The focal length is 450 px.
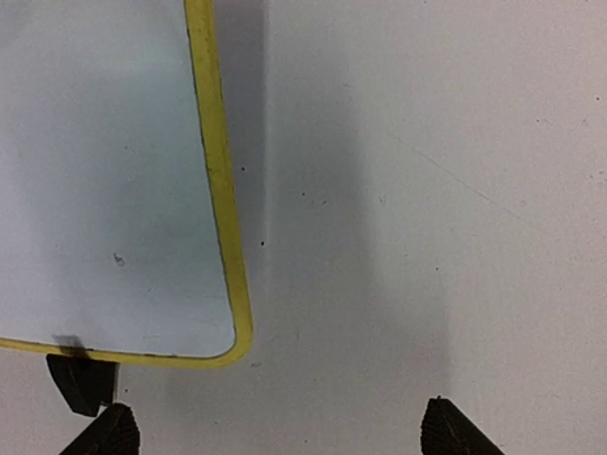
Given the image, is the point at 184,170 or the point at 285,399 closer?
the point at 184,170

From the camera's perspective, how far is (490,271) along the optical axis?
0.631 ft

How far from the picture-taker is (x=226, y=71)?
0.226 metres

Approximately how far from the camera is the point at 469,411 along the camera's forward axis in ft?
0.578

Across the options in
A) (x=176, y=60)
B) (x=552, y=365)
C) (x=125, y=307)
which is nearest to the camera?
(x=176, y=60)

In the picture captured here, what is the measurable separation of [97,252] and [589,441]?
0.737 ft

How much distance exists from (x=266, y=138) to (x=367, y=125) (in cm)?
4.9

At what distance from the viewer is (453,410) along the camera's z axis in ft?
0.290

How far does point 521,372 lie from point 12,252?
0.695 feet

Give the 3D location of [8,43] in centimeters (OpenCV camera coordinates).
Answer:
(-7.8, -4.8, 9.4)

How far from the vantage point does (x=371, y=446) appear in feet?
0.570

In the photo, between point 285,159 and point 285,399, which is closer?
point 285,399

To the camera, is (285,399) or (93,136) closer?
(93,136)

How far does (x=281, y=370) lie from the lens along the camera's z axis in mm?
184

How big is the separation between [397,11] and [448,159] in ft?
0.318

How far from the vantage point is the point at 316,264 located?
19.6 centimetres

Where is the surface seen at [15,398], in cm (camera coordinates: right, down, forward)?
(-14.1, 8.8, 18.1)

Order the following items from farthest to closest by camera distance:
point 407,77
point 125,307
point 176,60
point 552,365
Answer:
point 407,77, point 552,365, point 125,307, point 176,60

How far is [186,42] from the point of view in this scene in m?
0.096

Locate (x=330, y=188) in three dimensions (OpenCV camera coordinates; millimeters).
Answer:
(13, -18, 206)

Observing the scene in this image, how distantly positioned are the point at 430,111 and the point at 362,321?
0.356ft

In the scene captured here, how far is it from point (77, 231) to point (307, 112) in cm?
12.9

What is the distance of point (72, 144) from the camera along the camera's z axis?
111mm
